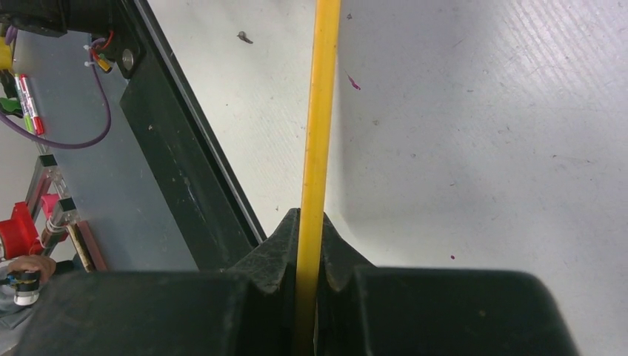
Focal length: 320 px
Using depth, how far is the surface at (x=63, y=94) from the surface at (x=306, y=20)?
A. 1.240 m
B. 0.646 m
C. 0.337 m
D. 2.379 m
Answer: B
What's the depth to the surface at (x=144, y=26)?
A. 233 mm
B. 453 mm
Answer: B
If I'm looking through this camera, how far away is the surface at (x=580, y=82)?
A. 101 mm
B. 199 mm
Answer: B
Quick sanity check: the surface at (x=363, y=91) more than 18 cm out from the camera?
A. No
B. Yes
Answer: B
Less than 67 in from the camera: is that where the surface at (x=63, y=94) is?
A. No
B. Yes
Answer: B
